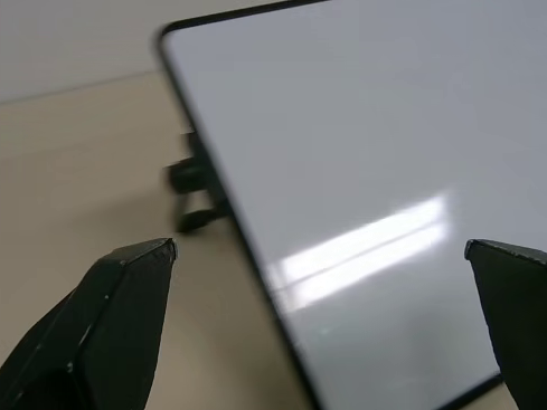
- pixel x=98, y=403 distance from lens: 63 millimeters
- range pixel x=72, y=313 to pixel x=98, y=403: 14 millimeters
- camera proximity pixel x=305, y=388 vs pixel x=72, y=313: pixel x=72, y=313
- pixel x=530, y=394 distance from viewpoint: 76 millimeters
- measured distance pixel x=305, y=388 to pixel x=134, y=308: 105 millimeters
- lens-to-pixel x=53, y=325 distance: 64 millimeters
- pixel x=78, y=304 to pixel x=530, y=394 dist: 78 millimeters
- pixel x=78, y=304 distance from lens: 67 millimeters
